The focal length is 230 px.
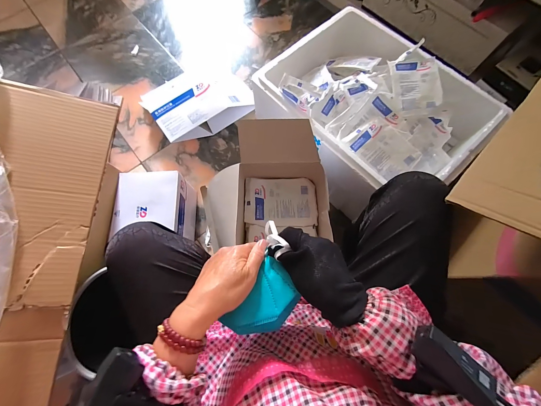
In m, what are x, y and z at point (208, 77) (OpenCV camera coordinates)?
(-0.270, -0.546, 1.006)

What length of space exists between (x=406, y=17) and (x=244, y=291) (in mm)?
1141

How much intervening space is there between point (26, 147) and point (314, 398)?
1.821 feet

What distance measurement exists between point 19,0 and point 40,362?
184.8 cm

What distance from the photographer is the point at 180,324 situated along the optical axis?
261 mm

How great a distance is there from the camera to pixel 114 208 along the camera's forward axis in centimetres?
69.4

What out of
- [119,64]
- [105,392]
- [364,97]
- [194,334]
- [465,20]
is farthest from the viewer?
[119,64]

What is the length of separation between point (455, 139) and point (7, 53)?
1942 millimetres

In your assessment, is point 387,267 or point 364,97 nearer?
point 387,267

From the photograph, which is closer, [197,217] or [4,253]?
[4,253]

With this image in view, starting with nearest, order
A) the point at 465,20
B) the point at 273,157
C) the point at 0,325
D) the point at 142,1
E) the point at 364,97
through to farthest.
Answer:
the point at 0,325 < the point at 273,157 < the point at 364,97 < the point at 465,20 < the point at 142,1

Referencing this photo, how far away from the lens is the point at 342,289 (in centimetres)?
27.0

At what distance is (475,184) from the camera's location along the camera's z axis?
0.378 m

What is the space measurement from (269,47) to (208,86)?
1.327ft

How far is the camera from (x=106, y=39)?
112.0 cm

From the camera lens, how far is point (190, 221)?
2.636 feet

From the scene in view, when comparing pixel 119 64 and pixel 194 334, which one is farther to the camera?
pixel 119 64

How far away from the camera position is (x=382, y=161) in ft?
1.972

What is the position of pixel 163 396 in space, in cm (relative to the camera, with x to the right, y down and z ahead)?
(-10.2, 18.6, 22.1)

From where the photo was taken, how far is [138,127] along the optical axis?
3.244ft

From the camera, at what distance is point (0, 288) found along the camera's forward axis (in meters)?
0.307

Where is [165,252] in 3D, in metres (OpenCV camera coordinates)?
(-0.184, 0.087, 0.402)

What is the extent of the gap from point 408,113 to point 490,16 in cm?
46.8
